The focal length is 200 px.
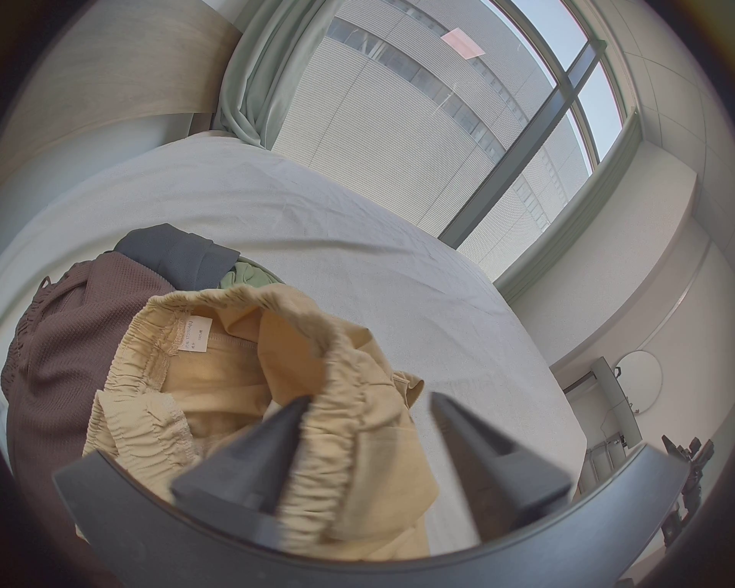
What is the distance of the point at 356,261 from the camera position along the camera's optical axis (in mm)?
436

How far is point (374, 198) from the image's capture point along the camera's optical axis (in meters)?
1.149

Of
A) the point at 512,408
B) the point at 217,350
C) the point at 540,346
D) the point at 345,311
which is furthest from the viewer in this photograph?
the point at 540,346

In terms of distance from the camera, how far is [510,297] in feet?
5.520

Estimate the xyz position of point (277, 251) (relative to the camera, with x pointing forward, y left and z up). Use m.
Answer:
(0.314, 0.150, 0.072)

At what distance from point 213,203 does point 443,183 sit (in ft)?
4.236

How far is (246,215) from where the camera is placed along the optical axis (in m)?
0.329

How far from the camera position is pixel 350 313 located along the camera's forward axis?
313 mm

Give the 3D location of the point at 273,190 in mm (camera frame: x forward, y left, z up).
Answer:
(462, 248, 275)

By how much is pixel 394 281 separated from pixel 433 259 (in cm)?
42.1

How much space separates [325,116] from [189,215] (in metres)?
0.926

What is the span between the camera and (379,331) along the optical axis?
1.053 feet

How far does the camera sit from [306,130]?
800mm

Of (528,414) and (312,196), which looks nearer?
(528,414)

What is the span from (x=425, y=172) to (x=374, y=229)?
2.490ft

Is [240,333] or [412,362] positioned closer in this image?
[240,333]

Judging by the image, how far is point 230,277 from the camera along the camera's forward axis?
182 mm

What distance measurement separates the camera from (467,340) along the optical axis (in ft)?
1.533

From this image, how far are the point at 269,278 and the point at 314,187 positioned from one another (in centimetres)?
57.5

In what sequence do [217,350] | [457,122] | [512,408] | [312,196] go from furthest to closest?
[457,122]
[312,196]
[512,408]
[217,350]

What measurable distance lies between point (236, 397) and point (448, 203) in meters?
1.502

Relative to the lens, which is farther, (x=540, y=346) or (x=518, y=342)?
(x=540, y=346)

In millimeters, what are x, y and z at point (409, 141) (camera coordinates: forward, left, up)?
(935, -246, 863)
